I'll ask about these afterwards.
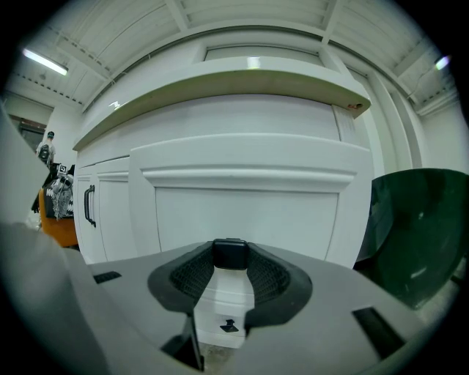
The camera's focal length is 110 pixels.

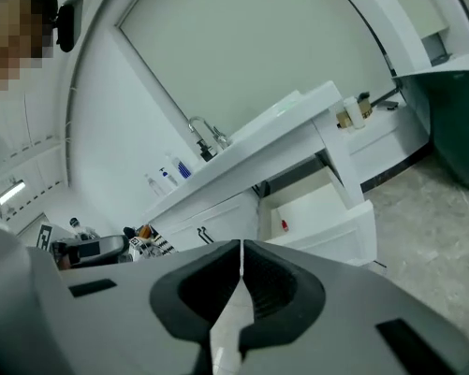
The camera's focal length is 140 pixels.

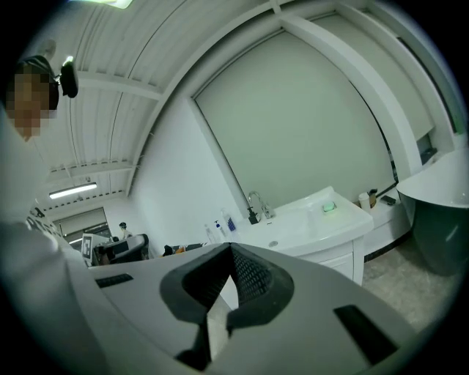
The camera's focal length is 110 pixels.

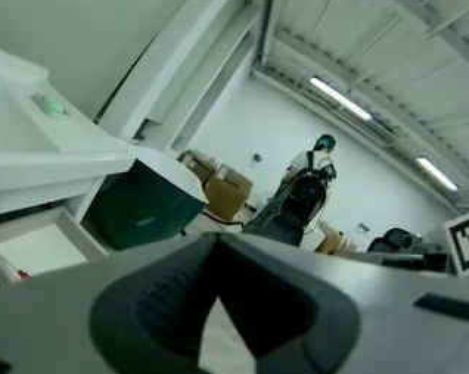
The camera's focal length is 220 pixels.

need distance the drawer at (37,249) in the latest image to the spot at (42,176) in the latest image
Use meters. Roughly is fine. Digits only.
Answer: 0.28
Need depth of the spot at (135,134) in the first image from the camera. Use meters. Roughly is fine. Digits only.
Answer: 0.16
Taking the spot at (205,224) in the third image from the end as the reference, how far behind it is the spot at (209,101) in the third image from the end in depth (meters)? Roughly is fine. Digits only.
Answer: 0.34
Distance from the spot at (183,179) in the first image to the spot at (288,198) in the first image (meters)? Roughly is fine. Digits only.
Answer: 0.10
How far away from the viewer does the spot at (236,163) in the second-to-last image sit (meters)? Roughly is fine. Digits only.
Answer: 1.18
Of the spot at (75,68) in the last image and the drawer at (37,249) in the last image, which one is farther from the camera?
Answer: spot at (75,68) in the last image
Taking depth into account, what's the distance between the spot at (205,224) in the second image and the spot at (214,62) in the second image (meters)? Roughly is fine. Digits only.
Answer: 1.05
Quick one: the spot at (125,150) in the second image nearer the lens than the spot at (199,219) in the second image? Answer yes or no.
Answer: No
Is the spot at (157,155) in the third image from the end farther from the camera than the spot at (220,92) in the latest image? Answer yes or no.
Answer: No
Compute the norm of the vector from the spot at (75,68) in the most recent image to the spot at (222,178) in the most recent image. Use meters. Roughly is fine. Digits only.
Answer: 2.41
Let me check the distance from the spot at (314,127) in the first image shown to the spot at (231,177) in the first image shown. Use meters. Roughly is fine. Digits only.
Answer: 0.14
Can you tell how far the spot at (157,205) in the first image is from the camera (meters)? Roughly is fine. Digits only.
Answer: 0.12
